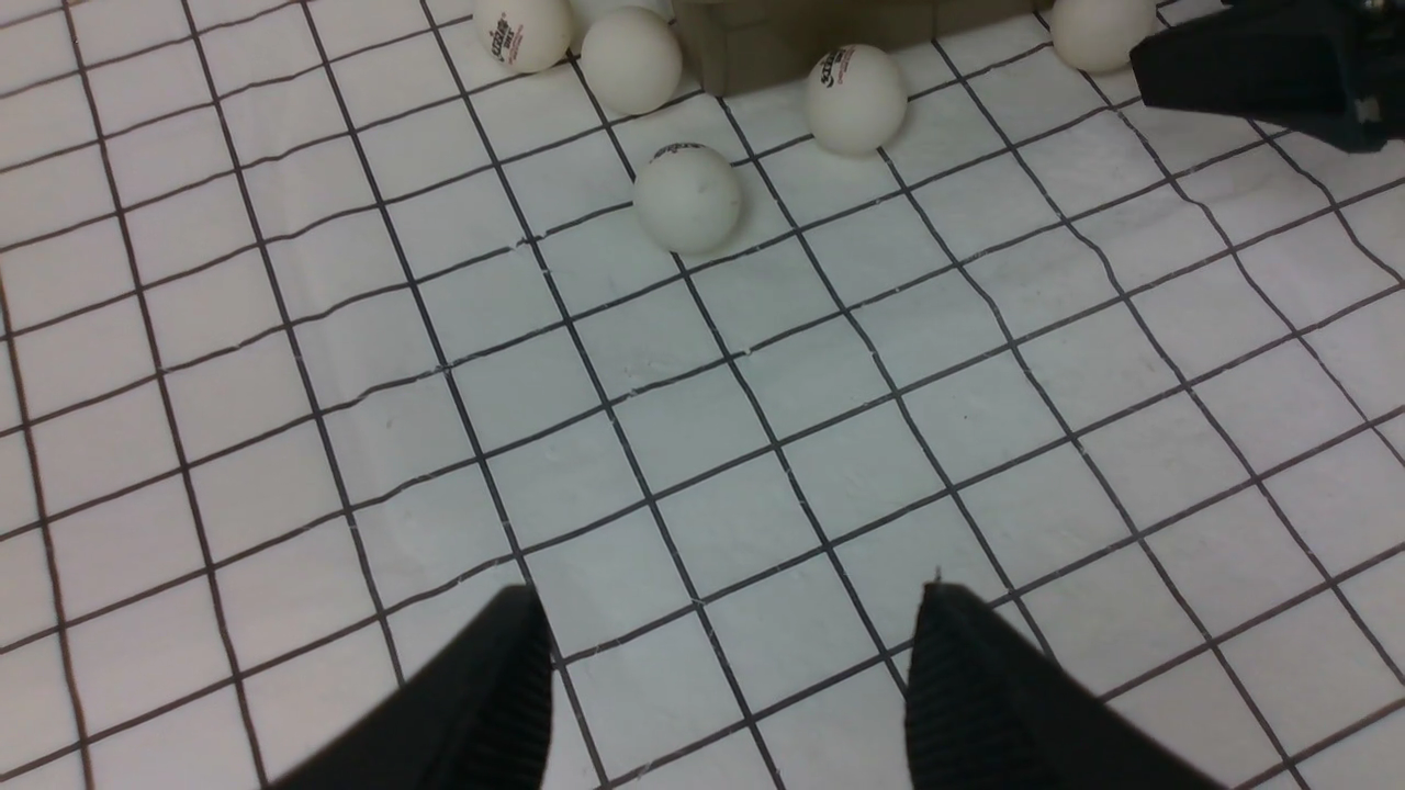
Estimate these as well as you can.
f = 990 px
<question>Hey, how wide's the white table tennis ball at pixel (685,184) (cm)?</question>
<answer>3.9</answer>
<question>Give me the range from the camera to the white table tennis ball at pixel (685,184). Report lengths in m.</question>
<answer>0.351</answer>
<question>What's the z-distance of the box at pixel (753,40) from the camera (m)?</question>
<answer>0.373</answer>
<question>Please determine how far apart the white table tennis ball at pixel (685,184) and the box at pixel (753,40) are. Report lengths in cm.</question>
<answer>6.8</answer>
